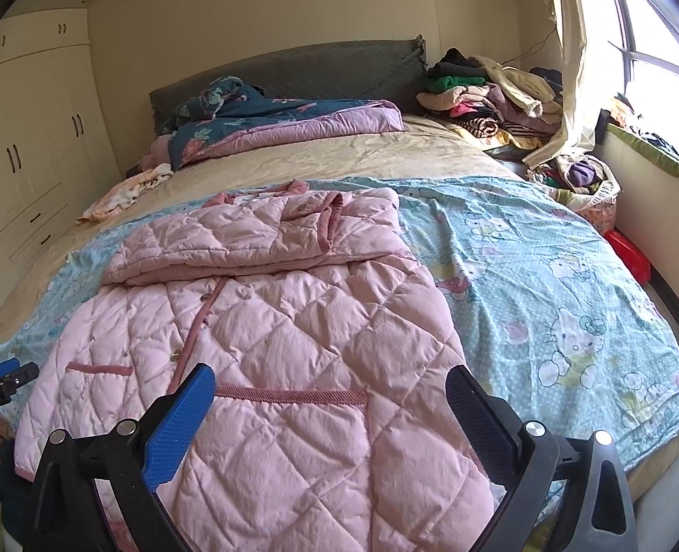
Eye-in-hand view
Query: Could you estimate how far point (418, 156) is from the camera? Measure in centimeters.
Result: Approximately 83.8 cm
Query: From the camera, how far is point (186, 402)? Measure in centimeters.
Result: Approximately 8.4 cm
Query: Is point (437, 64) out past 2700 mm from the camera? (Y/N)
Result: N
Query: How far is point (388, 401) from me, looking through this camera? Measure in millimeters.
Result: Approximately 202 mm
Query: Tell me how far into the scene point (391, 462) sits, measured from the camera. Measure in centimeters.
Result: Approximately 16.2 cm
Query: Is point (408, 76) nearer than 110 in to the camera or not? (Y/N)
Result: Y
